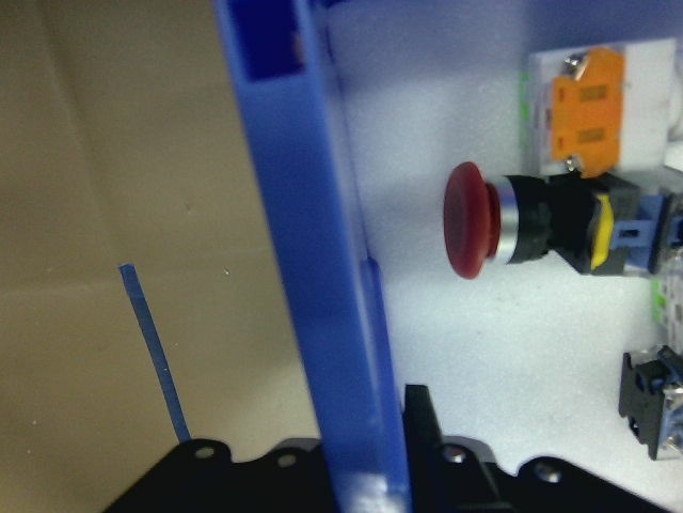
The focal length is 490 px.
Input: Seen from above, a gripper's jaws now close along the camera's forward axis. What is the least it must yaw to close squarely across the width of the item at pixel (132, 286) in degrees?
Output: 82
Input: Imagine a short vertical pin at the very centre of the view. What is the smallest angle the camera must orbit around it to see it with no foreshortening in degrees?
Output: 67
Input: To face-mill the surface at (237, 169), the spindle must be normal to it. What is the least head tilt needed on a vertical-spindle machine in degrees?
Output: 0
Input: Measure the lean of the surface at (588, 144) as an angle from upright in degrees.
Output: 86
